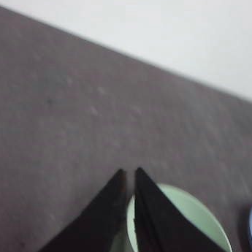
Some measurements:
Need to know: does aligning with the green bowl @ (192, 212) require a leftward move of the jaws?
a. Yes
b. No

b.

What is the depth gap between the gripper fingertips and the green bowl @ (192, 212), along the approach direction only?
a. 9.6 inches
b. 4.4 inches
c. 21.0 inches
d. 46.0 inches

a.

